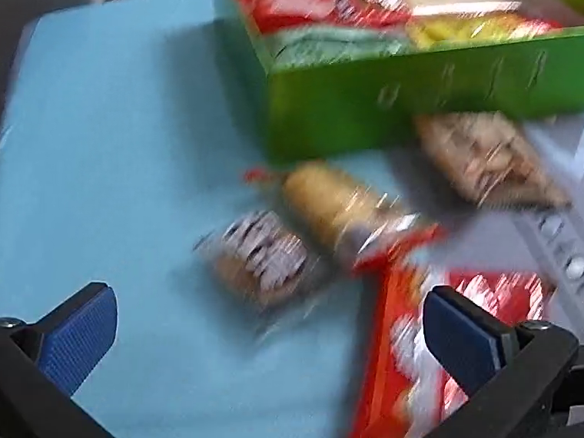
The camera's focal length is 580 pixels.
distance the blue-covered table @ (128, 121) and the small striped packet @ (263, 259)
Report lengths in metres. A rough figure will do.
I get 0.17 metres.

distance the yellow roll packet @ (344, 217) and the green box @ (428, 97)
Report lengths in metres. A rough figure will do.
I get 0.11 metres.

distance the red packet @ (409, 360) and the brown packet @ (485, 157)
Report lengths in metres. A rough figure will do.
I get 0.15 metres.

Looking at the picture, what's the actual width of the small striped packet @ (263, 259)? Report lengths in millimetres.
I'd estimate 48 millimetres.

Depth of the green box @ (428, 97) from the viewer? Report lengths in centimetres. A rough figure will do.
The depth is 33 centimetres.

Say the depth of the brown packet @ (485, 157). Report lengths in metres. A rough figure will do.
Close to 0.32 metres.

